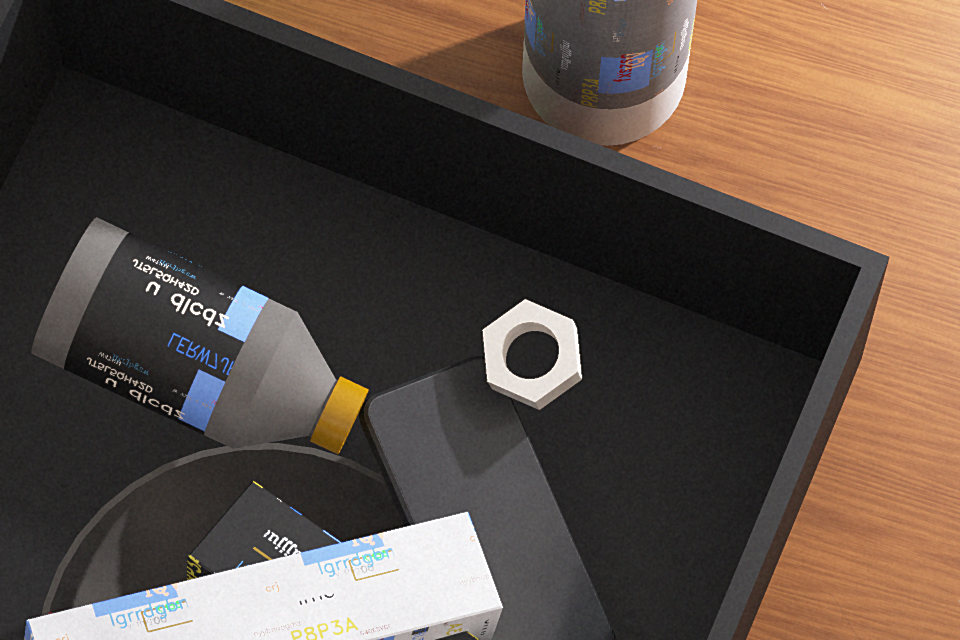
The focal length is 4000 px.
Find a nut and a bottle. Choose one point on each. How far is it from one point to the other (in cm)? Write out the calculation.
Nut: pixel (518, 325), depth ~ 169.2 cm
Bottle: pixel (191, 345), depth ~ 164.0 cm
Gap in the image plane ~ 13.5 cm
Depth gap = 169.2 - 164.0 = 5.2 cm
Distance = sqrt(gap in the image plane**2 + depth gap**2) = sqrt(13.5**2 + 5.2**2) = 14.5 cm
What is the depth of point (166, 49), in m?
1.779
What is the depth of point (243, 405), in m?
1.643
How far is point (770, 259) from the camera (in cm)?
171.7
